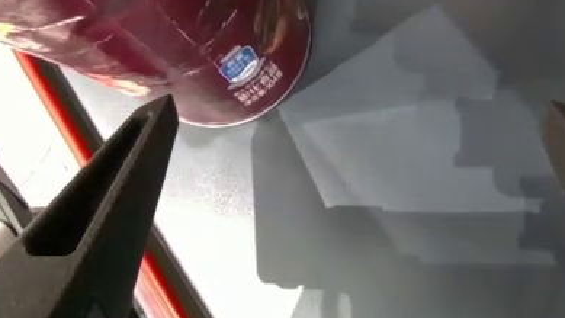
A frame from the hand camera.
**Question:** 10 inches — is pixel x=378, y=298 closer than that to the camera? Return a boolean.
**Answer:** true

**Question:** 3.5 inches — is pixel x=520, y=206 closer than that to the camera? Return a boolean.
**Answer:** false

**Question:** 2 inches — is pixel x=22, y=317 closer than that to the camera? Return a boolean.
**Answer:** false

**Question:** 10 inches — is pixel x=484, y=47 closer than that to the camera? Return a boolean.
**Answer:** true

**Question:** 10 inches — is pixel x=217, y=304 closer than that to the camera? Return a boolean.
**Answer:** true

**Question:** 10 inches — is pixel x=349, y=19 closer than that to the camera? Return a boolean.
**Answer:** true

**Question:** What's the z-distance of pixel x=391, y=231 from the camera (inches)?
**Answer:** approx. 6.7 inches

